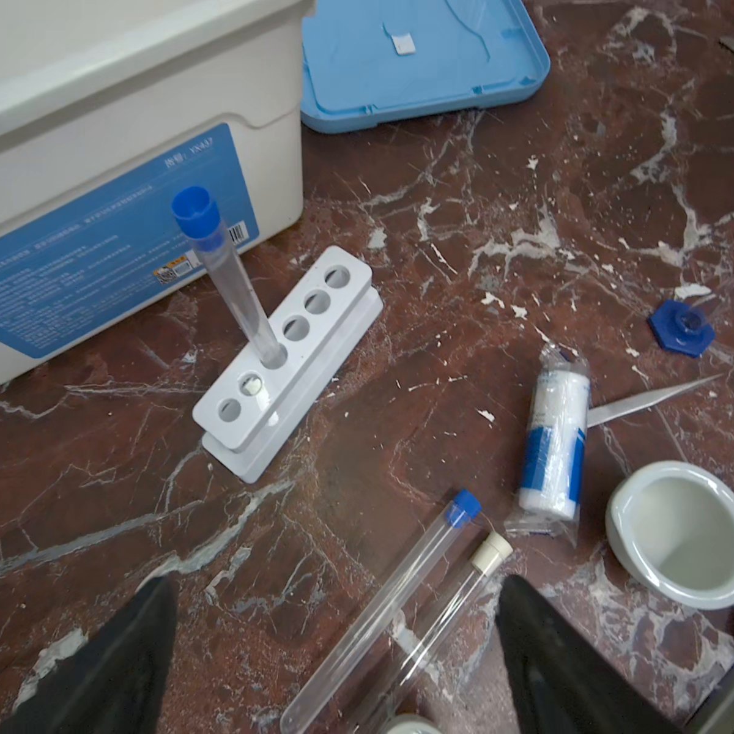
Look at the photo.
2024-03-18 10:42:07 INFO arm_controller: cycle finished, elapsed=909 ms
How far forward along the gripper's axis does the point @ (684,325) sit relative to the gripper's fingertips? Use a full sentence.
The axial distance from the jaws to the point @ (684,325) is 0.212 meters.
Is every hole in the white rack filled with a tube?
No, some are empty.
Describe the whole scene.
A reddish-brown marbled surface holds a white rack with a blue-capped tube standing in it, two more capped tubes lying down, a wrapped white and blue cylinder and a round white bowl. A large white box with a blue label stands at the upper left, near a shallow blue tray or lid. Two dark, blurry gripper tips show at the bottom edge.
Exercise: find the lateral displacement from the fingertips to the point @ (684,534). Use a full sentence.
The lateral offset of the point @ (684,534) from the gripper fingertips is 0.207 meters to the right.
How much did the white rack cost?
The photo can't tell me what the rack cost.
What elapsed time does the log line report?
The log line reports an elapsed time of 909 ms.
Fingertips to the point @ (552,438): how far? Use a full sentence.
The point @ (552,438) is located 0.201 meters from the end effector's fingertips.
